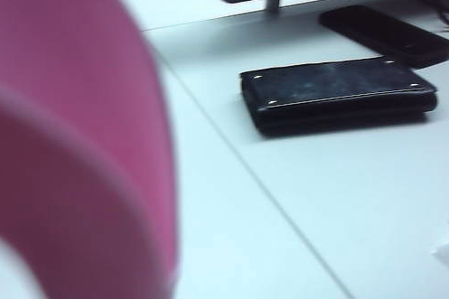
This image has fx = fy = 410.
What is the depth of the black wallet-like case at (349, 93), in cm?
37.7
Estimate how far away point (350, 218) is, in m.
0.302
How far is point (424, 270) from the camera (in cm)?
26.7
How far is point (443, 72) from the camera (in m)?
0.458
